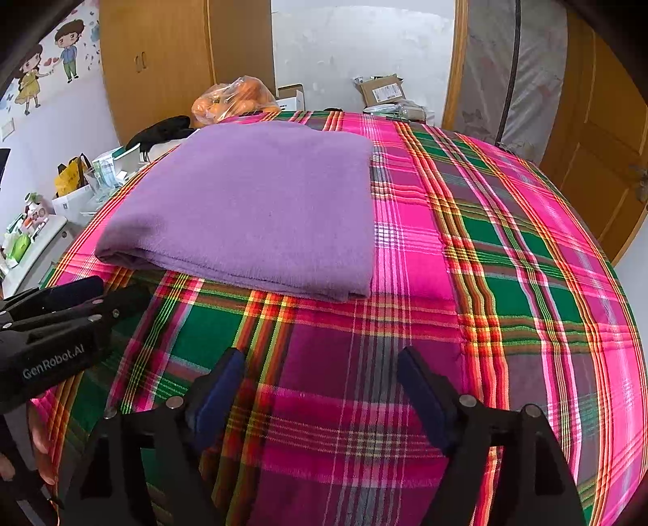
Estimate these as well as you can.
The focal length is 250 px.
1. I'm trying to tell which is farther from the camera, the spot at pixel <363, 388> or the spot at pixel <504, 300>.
the spot at pixel <504, 300>
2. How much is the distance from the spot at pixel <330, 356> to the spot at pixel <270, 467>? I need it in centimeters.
around 6.4 cm
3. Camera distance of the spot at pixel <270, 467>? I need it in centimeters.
around 8.8 cm
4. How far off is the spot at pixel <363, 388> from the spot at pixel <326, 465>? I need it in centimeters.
around 4.2 cm
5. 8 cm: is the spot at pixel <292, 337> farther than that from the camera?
yes
